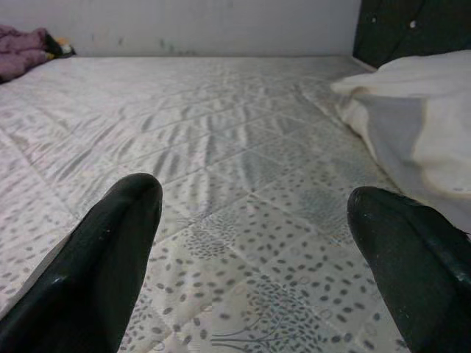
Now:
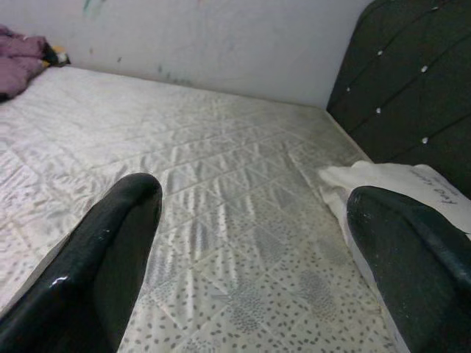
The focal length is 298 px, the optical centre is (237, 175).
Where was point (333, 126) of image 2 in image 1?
[361, 67]
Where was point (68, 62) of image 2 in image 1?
[74, 53]
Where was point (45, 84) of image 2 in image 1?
[44, 69]
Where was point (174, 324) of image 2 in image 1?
hidden
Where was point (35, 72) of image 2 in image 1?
[37, 61]
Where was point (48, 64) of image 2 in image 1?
[53, 56]
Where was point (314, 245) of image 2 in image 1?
[327, 164]
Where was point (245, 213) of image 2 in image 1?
[234, 140]
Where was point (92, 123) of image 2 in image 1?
[79, 89]
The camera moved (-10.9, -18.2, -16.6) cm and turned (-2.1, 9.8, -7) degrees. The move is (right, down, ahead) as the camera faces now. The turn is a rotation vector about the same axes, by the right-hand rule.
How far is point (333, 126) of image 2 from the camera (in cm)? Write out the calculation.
Same point in image 1: (361, 67)
Lens distortion: small
Without the rotation = (361, 67) rotated by (2.1, -9.8, 7) degrees = (318, 73)
Shift in y = 73 - 126 = -53 px
Pixels from centre = 73 - 175 = -102 px
Depth = (focal length × move down - pixels from centre × move ahead) / shift = (298 × (-18.2) - (-102) × (-16.6)) / (-53) = (-5423.6 - 1693.2) / (-53) = -7116.8 / (-53) = 134.3 cm
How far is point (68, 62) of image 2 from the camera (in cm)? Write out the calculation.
Same point in image 1: (74, 53)
Lens distortion: small
Without the rotation = (74, 53) rotated by (2.1, -9.8, 7) degrees = (16, 0)
Shift in y = 0 - 62 = -62 px
Pixels from centre = 0 - 175 = -175 px
Depth = (focal length × move down - pixels from centre × move ahead) / shift = (298 × (-18.2) - (-175) × (-16.6)) / (-62) = (-5423.6 - 2905) / (-62) = -8328.6 / (-62) = 134.3 cm
